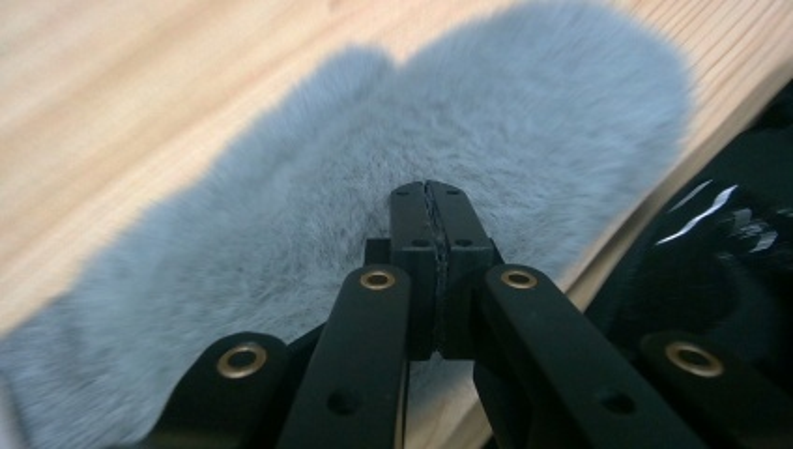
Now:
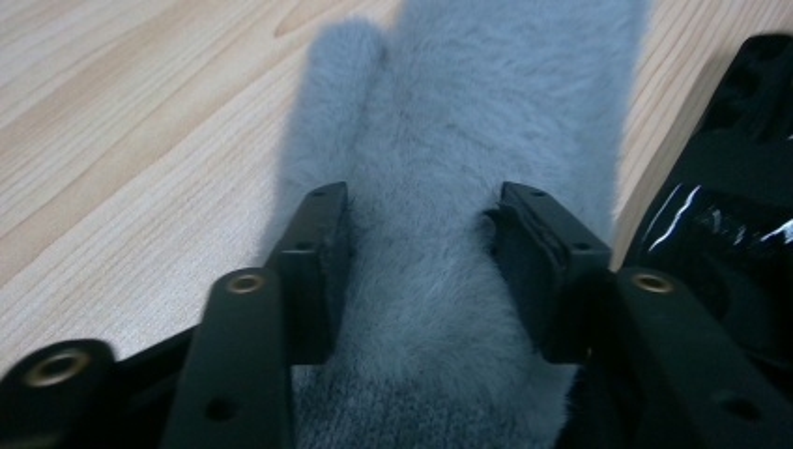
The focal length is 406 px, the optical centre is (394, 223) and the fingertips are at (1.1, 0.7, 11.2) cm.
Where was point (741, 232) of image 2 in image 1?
[770, 237]
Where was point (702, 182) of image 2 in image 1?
[738, 182]
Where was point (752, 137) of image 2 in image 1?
out of view
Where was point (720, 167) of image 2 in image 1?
[763, 168]
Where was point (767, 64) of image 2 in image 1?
out of view
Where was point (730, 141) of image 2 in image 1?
[778, 143]
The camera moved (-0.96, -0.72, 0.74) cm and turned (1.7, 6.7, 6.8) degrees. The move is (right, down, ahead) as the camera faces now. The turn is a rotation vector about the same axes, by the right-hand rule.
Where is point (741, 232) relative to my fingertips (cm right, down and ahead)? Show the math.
In image 1: (770, 237)
Lens distortion: small
Corrected for the turn = (770, 237) rotated by (-1.7, -6.7, -6.8) degrees = (690, 209)
Parallax in x = 690 - 741 = -51 px
Pixels from centre = 690 - 394 = 296 px
Depth = (focal length * move right - pixels from centre * move ahead) / parallax = (406 * (-0.96) - 296 * 0.74) / (-51) = (-389.76 - 219.04) / (-51) = -608.8 / (-51) = 11.9 cm
Right of the camera = (x - centre x) * depth / focal length = (741 - 394) * 11.9 / 406 = 10.2 cm
Down from the camera = (y - centre y) * depth / focal length = (232 - 223) * 11.9 / 406 = 0.3 cm
From the fingertips = (right, down, depth) - fingertips = (10.2, 0.3, 11.9) - (1.1, 0.7, 11.2) = (9.1, -0.4, 0.7) cm
Between the fingers? no
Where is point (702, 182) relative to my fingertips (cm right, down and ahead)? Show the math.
In image 1: (738, 182)
Lens distortion: small
Corrected for the turn = (738, 182) rotated by (-1.7, -6.7, -6.8) degrees = (657, 163)
Parallax in x = 657 - 702 = -45 px
Pixels from centre = 657 - 394 = 263 px
Depth = (focal length * move right - pixels from centre * move ahead) / parallax = (406 * (-0.96) - 263 * 0.74) / (-45) = (-389.76 - 194.62) / (-45) = -584.38 / (-45) = 13.0 cm
Right of the camera = (x - centre x) * depth / focal length = (702 - 394) * 13.0 / 406 = 9.9 cm
Down from the camera = (y - centre y) * depth / focal length = (182 - 223) * 13.0 / 406 = -1.3 cm
From the fingertips = (right, down, depth) - fingertips = (9.9, -1.3, 13.0) - (1.1, 0.7, 11.2) = (8.8, -2.0, 1.8) cm
Between the fingers? no
